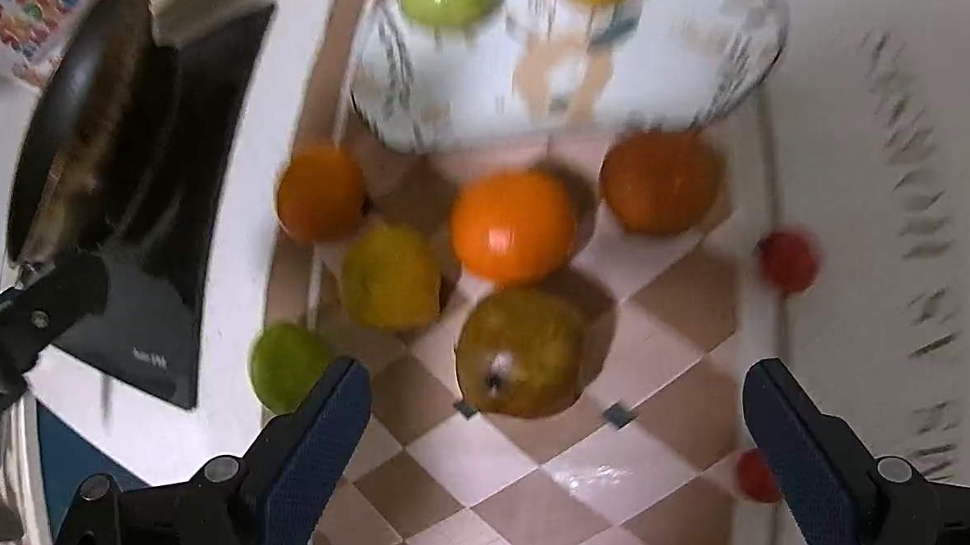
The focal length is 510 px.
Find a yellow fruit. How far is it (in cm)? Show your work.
Pixel: (390, 277)
Opposite edges: (389, 331), (392, 223)
Apparent size = √((392 − 389)² + (331 − 223)²) = 108 px
Actual size ≈ 5.7 cm
Distance = focal length × actual size ÷ apparent size = 510 × 5.7 ÷ 108 = 26.9 cm
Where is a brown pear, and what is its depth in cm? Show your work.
Pixel: (523, 352)
Opposite edges: (454, 346), (585, 358)
Apparent size = √((585 − 454)² + (358 − 346)²) = 132 px
Actual size ≈ 5.9 cm
Distance = focal length × actual size ÷ apparent size = 510 × 5.9 ÷ 132 = 22.8 cm
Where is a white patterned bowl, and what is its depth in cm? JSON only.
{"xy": [673, 70], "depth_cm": 27.6}
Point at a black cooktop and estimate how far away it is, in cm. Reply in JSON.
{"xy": [174, 241], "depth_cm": 37.5}
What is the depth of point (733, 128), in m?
0.266
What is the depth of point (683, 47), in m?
0.279
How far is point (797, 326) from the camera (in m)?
0.230
